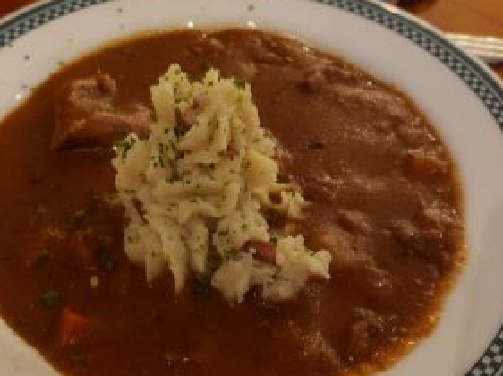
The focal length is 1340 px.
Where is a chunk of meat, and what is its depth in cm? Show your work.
Location: (95, 115)
Edge pixels: (56, 115), (149, 115)
Size in the image = 149 − 56 = 93 px
Physical size ≈ 3.5 cm
Distance = focal length × physical size / size in the image = 1340 × 3.5 / 93 = 50.4 cm
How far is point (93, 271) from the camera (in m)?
0.463
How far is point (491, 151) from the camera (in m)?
0.490
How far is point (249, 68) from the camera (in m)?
0.542
